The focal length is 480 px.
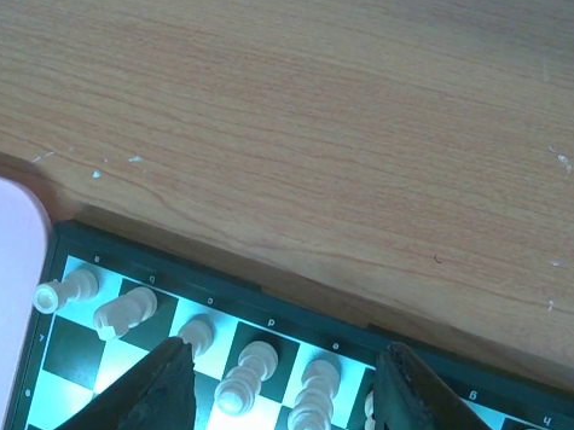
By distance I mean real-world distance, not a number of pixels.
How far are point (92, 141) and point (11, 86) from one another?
6.0cm

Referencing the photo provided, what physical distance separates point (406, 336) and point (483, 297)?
0.133 feet

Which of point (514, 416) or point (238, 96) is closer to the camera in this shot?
point (514, 416)

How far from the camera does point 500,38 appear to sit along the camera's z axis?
0.702 feet

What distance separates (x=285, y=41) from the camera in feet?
0.762

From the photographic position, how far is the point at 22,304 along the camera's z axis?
0.266 metres

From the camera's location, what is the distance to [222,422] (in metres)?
0.234

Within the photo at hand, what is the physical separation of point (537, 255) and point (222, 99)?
0.168m

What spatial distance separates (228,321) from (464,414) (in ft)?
0.573

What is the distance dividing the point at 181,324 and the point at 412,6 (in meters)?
0.189

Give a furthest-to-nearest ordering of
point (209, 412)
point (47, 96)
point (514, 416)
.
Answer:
1. point (47, 96)
2. point (209, 412)
3. point (514, 416)

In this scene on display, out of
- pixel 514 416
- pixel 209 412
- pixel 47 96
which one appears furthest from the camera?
pixel 47 96

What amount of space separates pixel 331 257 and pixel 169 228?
3.40 inches

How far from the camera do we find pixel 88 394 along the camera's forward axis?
9.74 inches

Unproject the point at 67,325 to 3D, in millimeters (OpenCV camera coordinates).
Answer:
(-115, 58, 247)

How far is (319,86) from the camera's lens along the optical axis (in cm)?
23.1

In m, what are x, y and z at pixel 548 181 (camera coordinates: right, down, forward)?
(0.119, -0.015, 0.215)

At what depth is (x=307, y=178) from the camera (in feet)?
0.771

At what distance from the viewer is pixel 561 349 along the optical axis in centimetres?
21.9

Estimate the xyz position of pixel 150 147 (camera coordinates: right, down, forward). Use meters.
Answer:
(-0.072, -0.036, 0.249)

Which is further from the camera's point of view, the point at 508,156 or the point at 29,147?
the point at 29,147

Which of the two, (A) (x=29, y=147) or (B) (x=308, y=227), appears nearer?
(B) (x=308, y=227)

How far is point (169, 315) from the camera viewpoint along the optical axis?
23.5cm
